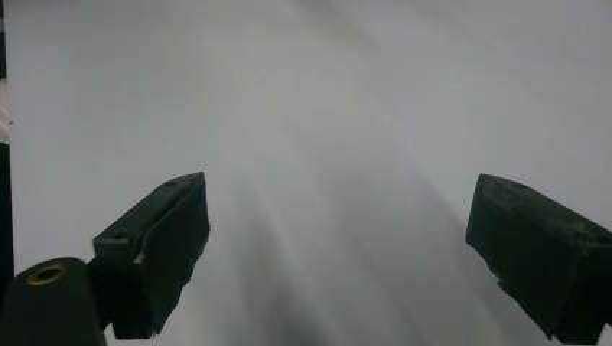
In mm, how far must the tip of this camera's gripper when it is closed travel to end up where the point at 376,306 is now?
55

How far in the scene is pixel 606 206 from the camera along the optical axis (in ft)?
0.49

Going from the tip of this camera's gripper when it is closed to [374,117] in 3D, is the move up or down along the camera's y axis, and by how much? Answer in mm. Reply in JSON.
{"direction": "up", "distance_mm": 39}

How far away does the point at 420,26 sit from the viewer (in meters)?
0.23

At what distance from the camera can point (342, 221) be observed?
0.489 feet

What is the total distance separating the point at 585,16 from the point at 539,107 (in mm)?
114

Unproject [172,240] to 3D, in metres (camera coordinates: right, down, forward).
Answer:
(-0.030, 0.015, 0.071)

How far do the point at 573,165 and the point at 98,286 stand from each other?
209mm

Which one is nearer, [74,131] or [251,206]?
[251,206]

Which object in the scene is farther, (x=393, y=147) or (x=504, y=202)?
(x=393, y=147)

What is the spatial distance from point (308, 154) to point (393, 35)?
122 millimetres

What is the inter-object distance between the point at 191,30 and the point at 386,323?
0.23 m

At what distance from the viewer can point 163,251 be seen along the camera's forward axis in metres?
0.07

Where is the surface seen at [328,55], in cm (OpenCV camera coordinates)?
(1.6, -8.0, 21.4)

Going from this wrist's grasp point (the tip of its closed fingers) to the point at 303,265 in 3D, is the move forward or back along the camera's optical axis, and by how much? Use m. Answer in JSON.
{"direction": "forward", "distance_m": 0.026}

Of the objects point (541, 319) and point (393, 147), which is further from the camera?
point (393, 147)

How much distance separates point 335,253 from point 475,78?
148mm

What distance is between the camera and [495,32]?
8.86 inches

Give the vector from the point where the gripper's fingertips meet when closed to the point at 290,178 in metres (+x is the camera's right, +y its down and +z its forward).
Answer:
(-0.016, -0.004, 0.050)

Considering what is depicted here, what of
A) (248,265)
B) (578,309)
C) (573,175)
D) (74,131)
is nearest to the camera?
(578,309)

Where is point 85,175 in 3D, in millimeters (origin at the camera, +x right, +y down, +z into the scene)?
(-117, 1, 166)

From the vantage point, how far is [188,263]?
79 mm

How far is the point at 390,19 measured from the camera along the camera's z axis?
0.774 ft

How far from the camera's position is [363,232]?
146mm

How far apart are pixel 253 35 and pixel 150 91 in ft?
0.27

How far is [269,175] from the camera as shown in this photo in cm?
16.4

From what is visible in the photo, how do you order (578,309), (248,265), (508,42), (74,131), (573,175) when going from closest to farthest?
(578,309) → (248,265) → (573,175) → (74,131) → (508,42)
